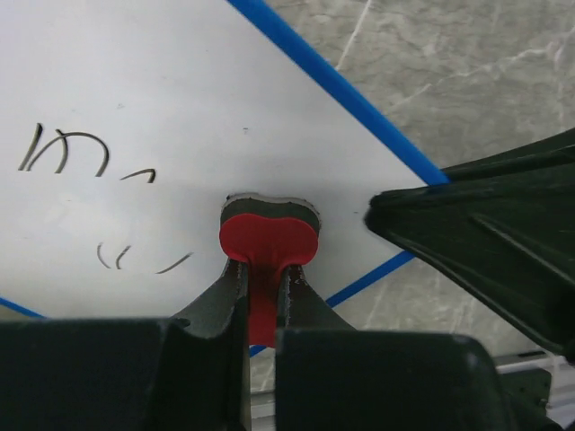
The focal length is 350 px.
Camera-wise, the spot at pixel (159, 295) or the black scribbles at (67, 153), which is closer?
black scribbles at (67, 153)
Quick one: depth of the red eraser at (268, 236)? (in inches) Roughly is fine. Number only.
5
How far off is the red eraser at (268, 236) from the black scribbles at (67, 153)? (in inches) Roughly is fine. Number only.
3
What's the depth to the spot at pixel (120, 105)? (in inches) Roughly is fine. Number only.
5
